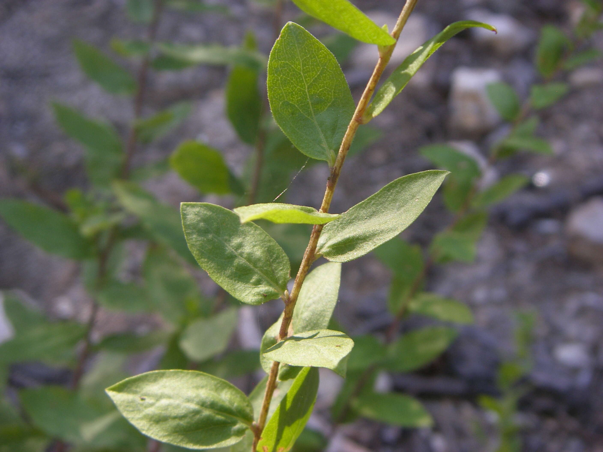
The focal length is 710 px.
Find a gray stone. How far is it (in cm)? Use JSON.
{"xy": [472, 100], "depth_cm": 33.1}
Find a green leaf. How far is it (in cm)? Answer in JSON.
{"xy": [308, 93], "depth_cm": 15.1}
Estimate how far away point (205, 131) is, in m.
0.32
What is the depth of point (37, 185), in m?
0.29
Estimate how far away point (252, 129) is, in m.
0.22
